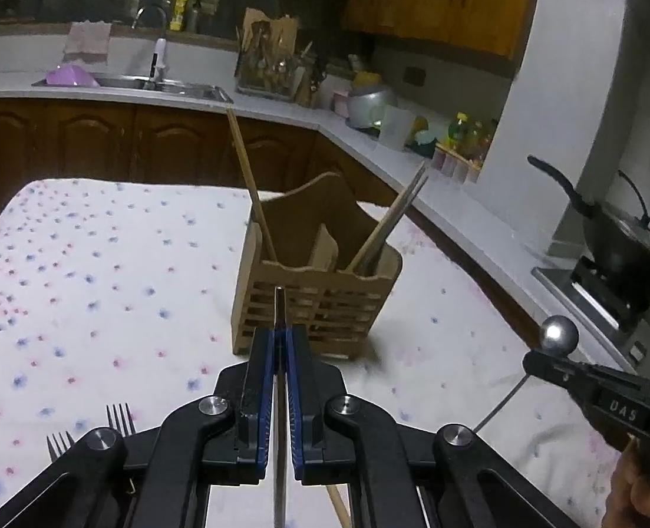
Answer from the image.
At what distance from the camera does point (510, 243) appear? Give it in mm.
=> 816 millimetres
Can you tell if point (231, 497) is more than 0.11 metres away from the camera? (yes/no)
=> yes
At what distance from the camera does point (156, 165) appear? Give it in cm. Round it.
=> 122 centimetres
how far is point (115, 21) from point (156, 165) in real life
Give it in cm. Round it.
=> 95 centimetres
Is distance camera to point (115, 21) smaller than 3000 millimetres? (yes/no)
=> yes
